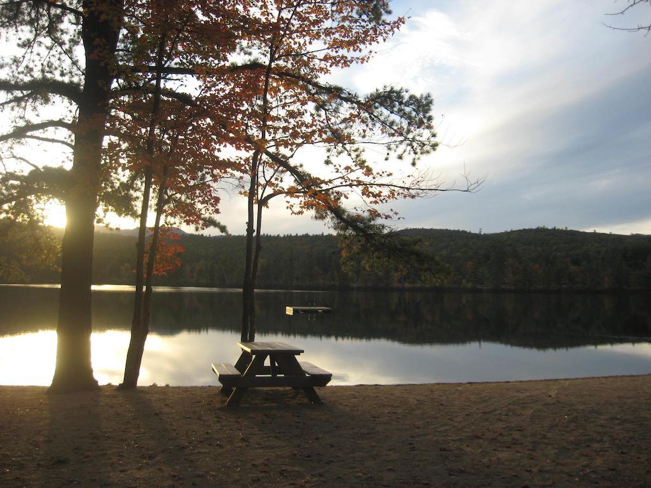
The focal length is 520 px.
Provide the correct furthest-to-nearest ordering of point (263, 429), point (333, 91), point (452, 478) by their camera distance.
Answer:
point (333, 91)
point (263, 429)
point (452, 478)

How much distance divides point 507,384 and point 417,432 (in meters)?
3.96

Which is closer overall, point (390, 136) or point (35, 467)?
point (35, 467)

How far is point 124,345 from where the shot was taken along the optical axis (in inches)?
904

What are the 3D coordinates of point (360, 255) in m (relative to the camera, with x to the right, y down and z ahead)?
(0.67, 0.21, 9.88)

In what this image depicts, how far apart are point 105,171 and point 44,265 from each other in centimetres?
511

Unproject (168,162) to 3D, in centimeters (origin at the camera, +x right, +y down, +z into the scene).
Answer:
(-230, -120, 764)

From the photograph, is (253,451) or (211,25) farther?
(211,25)

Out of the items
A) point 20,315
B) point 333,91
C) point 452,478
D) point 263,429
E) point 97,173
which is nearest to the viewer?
point 452,478

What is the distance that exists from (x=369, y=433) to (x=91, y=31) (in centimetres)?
743

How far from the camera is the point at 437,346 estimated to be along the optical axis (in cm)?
2606

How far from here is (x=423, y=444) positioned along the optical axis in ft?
15.7

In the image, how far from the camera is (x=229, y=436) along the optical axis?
491cm

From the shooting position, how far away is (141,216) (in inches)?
311

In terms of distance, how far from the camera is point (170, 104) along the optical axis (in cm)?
831

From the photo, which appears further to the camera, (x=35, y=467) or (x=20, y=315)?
(x=20, y=315)

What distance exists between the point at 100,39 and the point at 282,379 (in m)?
5.84

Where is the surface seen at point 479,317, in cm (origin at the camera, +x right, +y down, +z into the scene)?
(1240, 593, 4219)

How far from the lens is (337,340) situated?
26875 mm

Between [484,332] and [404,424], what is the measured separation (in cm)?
2893

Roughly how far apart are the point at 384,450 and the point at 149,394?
3724 millimetres

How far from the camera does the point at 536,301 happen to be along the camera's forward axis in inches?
2586

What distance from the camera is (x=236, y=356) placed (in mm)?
21312
